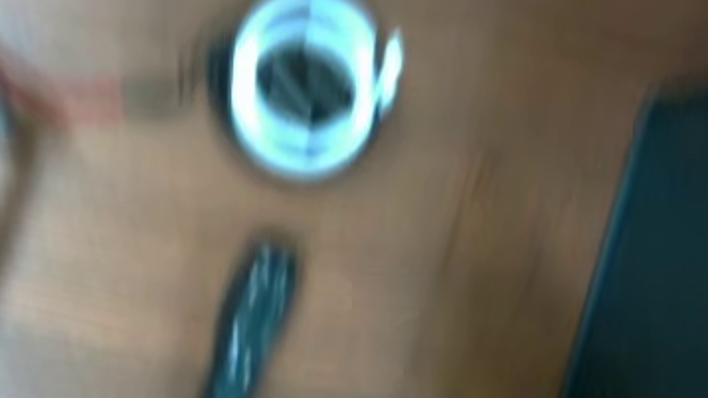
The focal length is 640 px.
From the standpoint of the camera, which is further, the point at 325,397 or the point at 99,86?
the point at 325,397

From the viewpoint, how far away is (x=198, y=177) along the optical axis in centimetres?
21.9

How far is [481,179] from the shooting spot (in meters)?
0.25

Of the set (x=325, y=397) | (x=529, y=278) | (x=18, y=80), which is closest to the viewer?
(x=18, y=80)

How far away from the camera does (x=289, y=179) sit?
8.99 inches

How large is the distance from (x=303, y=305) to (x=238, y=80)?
0.286 feet

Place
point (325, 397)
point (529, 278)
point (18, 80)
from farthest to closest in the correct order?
point (529, 278) → point (325, 397) → point (18, 80)

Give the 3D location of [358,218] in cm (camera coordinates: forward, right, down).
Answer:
(23.6, 0.1, 0.7)

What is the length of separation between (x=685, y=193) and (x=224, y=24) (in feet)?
0.55

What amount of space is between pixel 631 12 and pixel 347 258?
0.467 ft

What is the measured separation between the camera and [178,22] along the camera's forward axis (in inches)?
8.47

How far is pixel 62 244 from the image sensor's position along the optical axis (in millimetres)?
206

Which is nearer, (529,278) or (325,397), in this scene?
(325,397)

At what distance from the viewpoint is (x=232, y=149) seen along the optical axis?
22.2cm

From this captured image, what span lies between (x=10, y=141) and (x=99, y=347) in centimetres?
7.6

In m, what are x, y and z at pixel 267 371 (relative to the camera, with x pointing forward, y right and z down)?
(0.229, -0.031, 0.063)

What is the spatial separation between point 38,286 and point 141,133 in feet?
0.21

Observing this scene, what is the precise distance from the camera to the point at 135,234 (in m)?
0.21

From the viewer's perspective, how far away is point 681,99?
0.25 metres

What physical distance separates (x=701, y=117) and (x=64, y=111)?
0.22 metres

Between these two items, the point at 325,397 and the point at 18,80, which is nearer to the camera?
the point at 18,80

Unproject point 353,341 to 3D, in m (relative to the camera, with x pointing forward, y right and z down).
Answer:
(0.238, -0.001, 0.053)

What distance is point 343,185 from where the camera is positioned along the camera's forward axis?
0.768 feet
